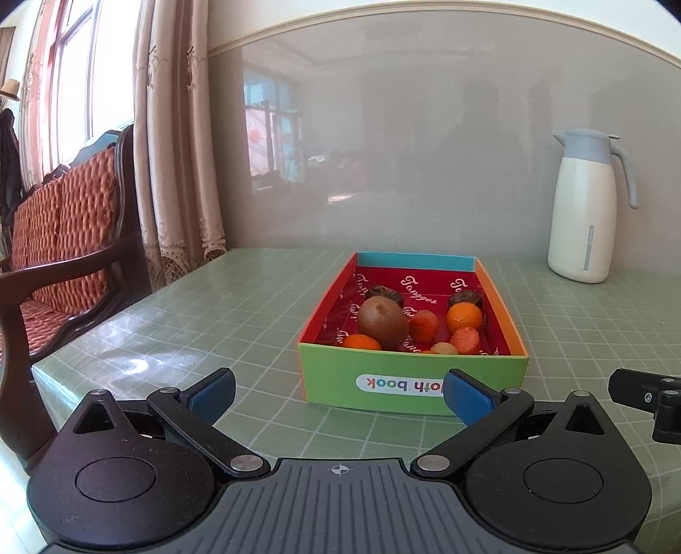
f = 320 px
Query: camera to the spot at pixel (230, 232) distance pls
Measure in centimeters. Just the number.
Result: 76.2
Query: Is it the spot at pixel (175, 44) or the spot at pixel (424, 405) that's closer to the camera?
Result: spot at pixel (424, 405)
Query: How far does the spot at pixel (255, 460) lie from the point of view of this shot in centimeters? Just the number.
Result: 6.2
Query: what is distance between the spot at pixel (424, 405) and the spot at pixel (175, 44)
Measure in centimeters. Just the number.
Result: 86.3
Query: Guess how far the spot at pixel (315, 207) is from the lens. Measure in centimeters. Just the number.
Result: 67.2
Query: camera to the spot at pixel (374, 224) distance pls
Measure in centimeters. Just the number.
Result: 64.5
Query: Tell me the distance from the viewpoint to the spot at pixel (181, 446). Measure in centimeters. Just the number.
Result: 6.1
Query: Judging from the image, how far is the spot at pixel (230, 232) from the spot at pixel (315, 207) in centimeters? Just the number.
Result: 24.2
